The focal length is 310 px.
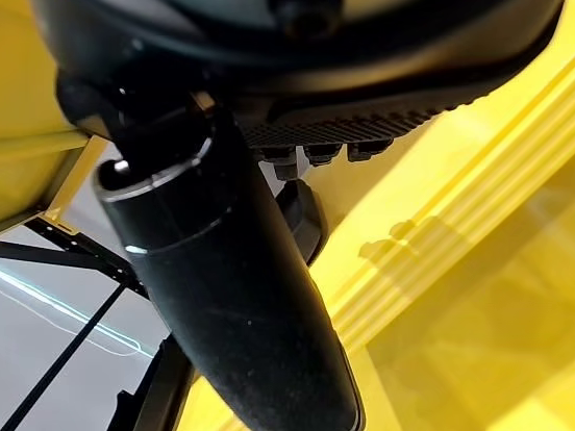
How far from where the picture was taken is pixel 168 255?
62mm

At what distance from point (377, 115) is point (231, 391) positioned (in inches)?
2.96

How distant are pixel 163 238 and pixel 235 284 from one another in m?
0.018

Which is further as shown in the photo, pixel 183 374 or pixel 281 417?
pixel 183 374

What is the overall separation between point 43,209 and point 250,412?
2.425ft

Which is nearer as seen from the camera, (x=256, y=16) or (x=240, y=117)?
(x=256, y=16)

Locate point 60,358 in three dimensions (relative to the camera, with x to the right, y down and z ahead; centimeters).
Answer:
(-37.1, 23.5, 50.0)

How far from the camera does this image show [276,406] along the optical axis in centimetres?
7.8

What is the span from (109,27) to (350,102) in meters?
0.043

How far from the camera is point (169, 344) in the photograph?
1.750ft

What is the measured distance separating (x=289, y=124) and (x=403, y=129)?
1.19 inches

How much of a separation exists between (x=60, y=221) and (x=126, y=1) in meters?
0.762

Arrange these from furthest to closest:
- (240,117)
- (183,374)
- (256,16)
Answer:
(183,374)
(240,117)
(256,16)

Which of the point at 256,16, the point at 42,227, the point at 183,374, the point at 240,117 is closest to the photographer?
the point at 256,16

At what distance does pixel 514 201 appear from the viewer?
0.755 feet

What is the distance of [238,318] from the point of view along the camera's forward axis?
6.8 cm

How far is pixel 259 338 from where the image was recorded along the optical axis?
0.233 feet

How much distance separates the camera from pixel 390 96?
0.207ft

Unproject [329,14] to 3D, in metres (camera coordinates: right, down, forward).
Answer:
(0.006, -0.030, 0.048)

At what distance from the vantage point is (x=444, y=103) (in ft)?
0.219

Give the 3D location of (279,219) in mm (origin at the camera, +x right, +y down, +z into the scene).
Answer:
(-2, 1, 71)

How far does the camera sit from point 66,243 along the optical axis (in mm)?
672
